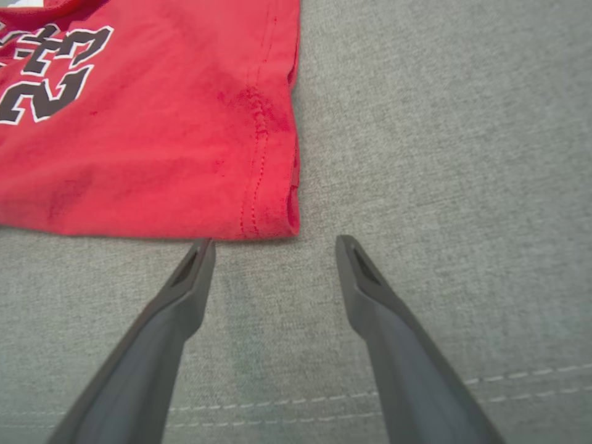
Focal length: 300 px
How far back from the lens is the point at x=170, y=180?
12.5 cm.
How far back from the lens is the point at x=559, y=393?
8.6 cm.
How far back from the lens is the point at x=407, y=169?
10.4 cm.
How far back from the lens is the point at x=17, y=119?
16.8 cm.
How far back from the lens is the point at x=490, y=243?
9.3 cm.
